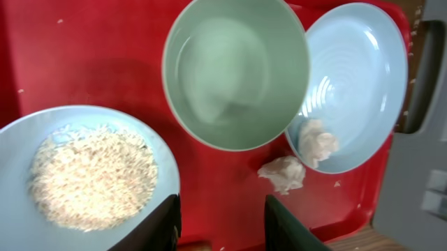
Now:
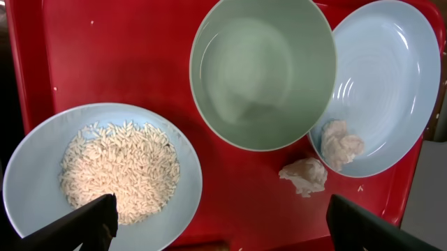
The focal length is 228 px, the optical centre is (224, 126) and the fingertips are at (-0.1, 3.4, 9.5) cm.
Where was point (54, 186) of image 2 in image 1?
[22, 193]
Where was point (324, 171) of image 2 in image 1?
[301, 169]
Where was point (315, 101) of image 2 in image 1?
[290, 101]
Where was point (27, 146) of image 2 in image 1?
out of view
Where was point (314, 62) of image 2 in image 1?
[288, 63]
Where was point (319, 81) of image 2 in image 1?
[293, 81]
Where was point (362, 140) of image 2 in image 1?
[337, 138]
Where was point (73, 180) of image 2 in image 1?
[44, 185]
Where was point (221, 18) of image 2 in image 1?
[196, 17]
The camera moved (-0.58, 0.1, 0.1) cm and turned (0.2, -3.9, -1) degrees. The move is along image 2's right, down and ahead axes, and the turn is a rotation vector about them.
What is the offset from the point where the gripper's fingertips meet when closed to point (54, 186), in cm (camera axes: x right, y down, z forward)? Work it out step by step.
Same point in image 1: (22, 193)
Lens distortion: small
Corrected for the turn = (22, 193) rotated by (-0.2, 3.9, 1) degrees = (47, 187)
Parallax in x = 47 - 54 = -7 px, too small to triangulate
Depth by eye ~ 17.0 cm
Right of the camera ~ -12.8 cm
Down from the camera ~ 4.6 cm
Offset = (right, down, depth) - fingertips = (-12.8, 4.6, 17.0) - (-0.1, 3.4, 9.5) = (-12.7, 1.2, 7.5) cm
Between the fingers? no
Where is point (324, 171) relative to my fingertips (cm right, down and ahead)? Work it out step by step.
Same point in image 1: (301, 169)
Lens distortion: small
Corrected for the turn = (301, 169) rotated by (-0.2, 3.9, 1) degrees = (318, 172)
Parallax in x = 318 - 324 = -6 px, too small to triangulate
Depth by eye ~ 23.8 cm
Right of the camera ~ 10.6 cm
Down from the camera ~ 4.8 cm
Offset = (right, down, depth) - fingertips = (10.6, 4.8, 23.8) - (-0.1, 3.4, 9.5) = (10.7, 1.4, 14.3) cm
Between the fingers? no
